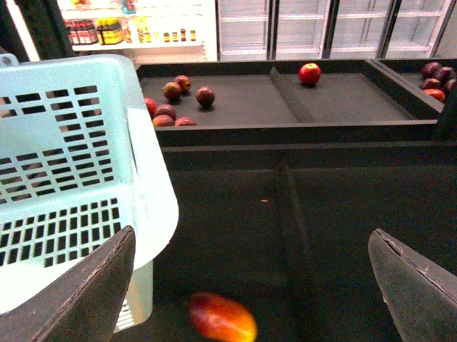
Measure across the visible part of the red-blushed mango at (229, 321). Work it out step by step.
True size ≈ 11.2 cm
Edges: (187, 308), (257, 330)
Size in pixels = √((257 − 187)² + (330 − 308)²) = 73 px
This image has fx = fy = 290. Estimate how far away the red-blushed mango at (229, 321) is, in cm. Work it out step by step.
Depth = focal length × true size ÷ size in pixels = 290 × 11.2 ÷ 73 = 44.5 cm
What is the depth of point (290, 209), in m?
0.619
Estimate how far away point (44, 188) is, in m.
0.386
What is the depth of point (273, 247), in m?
0.578
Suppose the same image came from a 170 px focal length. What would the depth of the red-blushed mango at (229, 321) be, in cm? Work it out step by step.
Depth = focal length × true size ÷ size in pixels = 170 × 11.2 ÷ 73 = 26.1 cm
